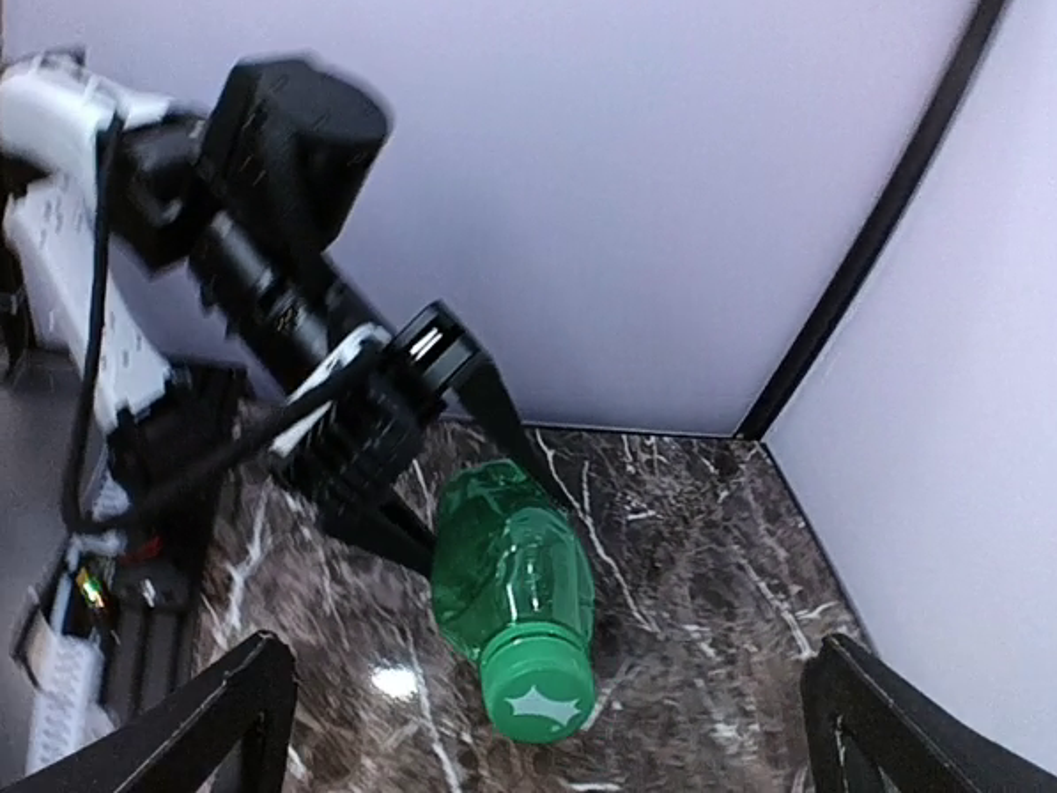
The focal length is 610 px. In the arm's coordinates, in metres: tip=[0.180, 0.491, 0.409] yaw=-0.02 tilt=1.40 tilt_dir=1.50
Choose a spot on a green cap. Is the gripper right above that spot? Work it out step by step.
Green cap: at (537, 678)
Spot straight below the gripper: below the image
Gap right in the image ≈ 0.009 m
Gap up in the image ≈ 0.021 m
Image right, in the arm's axes = (cos(yaw), sin(yaw)) = (cos(-0.02), sin(-0.02)) = (1.000, -0.020)
Image up, in the arm's axes = (-sin(yaw), cos(yaw)) = (0.020, 1.000)
Move = gap right × image right + gap up × image up = 0.009 × (1.000, -0.020) + 0.021 × (0.020, 1.000) = (0.009, 0.021) m
Target = tip + move = (0.180, 0.491) + (0.009, 0.021) = (0.189, 0.512) m
Distance to move = √(0.009² + 0.021²) = 0.023 m
Lined up (within 0.02 m)? 0.023 ≥ 0.02, so no
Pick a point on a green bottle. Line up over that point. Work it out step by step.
Green bottle: at (514, 581)
Spot straight below the gripper: below the image
Gap right in the image ≈ 0.005 m
Gap up in the image ≈ 0.062 m
Image right, in the arm's axes = (cos(yaw), sin(yaw)) = (cos(-0.02), sin(-0.02)) = (1.000, -0.020)
Image up, in the arm's axes = (-sin(yaw), cos(yaw)) = (0.020, 1.000)
Move = gap right × image right + gap up × image up = 0.005 × (1.000, -0.020) + 0.062 × (0.020, 1.000) = (0.006, 0.062) m
Target = tip + move = (0.180, 0.491) + (0.006, 0.062) = (0.186, 0.553) m
Distance to move = √(0.006² + 0.062²) = 0.062 m
Already lined up (within 0.02 m)? 0.062 ≥ 0.02, so no
